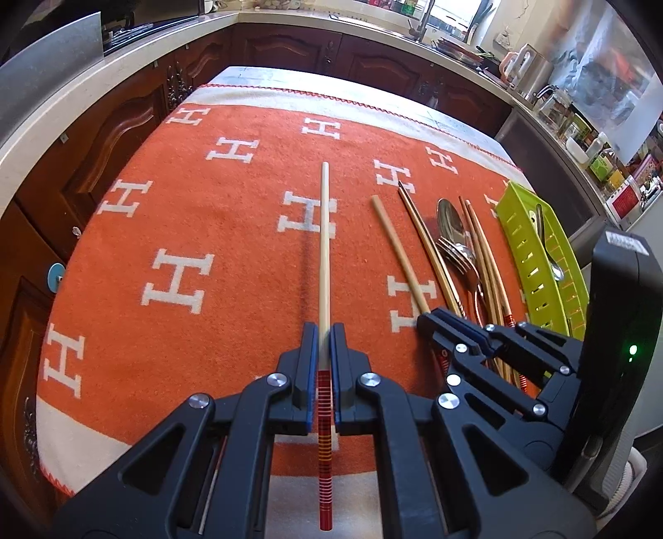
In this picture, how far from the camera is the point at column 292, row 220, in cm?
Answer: 20.0
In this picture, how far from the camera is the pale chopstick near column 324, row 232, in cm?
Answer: 16.3
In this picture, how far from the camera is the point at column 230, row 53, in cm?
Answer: 58.7
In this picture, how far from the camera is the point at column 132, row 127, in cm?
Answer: 28.8
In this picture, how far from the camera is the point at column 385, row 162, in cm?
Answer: 27.4
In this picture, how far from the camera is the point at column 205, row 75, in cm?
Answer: 49.3
